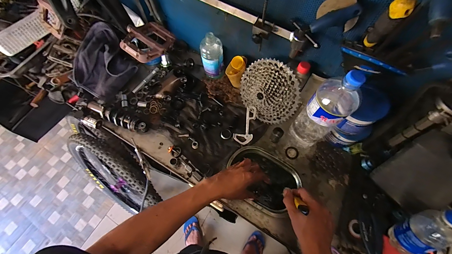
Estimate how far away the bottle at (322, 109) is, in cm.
48.5
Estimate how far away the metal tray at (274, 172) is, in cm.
57.4
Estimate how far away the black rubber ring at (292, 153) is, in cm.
62.1
